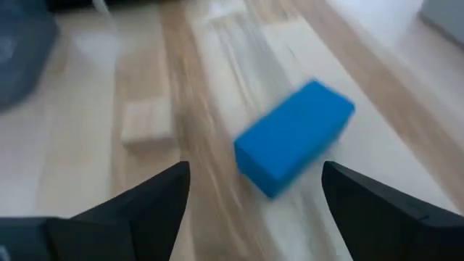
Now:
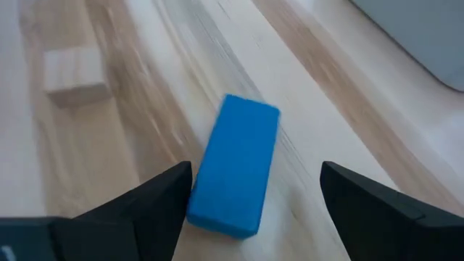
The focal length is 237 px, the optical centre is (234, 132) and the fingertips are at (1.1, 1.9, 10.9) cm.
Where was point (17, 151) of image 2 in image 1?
[91, 195]
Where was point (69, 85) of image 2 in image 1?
[141, 135]
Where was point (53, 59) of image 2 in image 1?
[132, 110]
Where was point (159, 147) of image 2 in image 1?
[217, 206]
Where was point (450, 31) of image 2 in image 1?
out of view
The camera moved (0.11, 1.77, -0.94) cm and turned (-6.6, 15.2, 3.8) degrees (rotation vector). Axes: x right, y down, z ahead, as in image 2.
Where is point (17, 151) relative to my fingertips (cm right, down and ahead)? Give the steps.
Same point in image 1: (91, 195)
Lens distortion: small
Corrected for the turn = (91, 195) rotated by (6.6, -15.2, -3.8) degrees = (-2, 191)
Shift in y = 191 - 151 = 40 px
Pixels from centre = 191 - 132 = 59 px
Depth = (focal length * move down - pixels from centre * move ahead) / shift = (237 * 1.77 - 59 * (-0.94)) / 40 = (419.49 - (-55.46)) / 40 = 474.95 / 40 = 11.9 cm
Right of the camera ≈ -11.1 cm
Down from the camera ≈ 0.9 cm
From the fingertips = (right, down, depth) - fingertips = (-11.1, 0.9, 11.9) - (1.1, 1.9, 10.9) = (-12.2, -1.0, 1.0) cm
Would the fingertips close on that exact spot? no
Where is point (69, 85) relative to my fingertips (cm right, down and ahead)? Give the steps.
Same point in image 1: (141, 135)
Lens distortion: small
Corrected for the turn = (141, 135) rotated by (6.6, -15.2, -3.8) degrees = (57, 115)
Shift in y = 115 - 85 = 30 px
Pixels from centre = 115 - 132 = -17 px
Depth = (focal length * move down - pixels from centre * move ahead) / shift = (237 * 1.77 - (-17) * (-0.94)) / 30 = (419.49 - 15.98) / 30 = 403.51 / 30 = 13.5 cm
Right of the camera ≈ -9.6 cm
Down from the camera ≈ -2.7 cm
From the fingertips = (right, down, depth) - fingertips = (-9.6, -2.7, 13.5) - (1.1, 1.9, 10.9) = (-10.7, -4.6, 2.6) cm
Would the fingertips close on that exact spot? no
